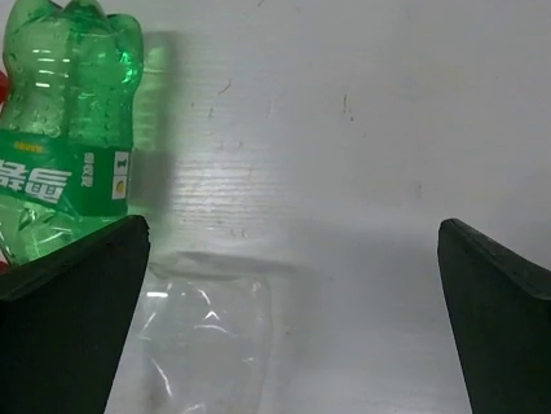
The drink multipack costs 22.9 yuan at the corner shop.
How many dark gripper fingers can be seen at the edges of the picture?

There are two dark gripper fingers.

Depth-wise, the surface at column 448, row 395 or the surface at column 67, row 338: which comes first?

The surface at column 67, row 338.

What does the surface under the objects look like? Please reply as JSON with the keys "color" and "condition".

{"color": "whitish grey", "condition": "shiny with small marks"}

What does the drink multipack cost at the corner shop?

22.9 yuan

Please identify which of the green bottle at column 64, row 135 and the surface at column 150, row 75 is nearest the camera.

The green bottle at column 64, row 135.

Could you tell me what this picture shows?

A green plastic bottle with a green label and a clear plastic item lie on a pale surface, with two dark gripper fingers reaching in from the sides.

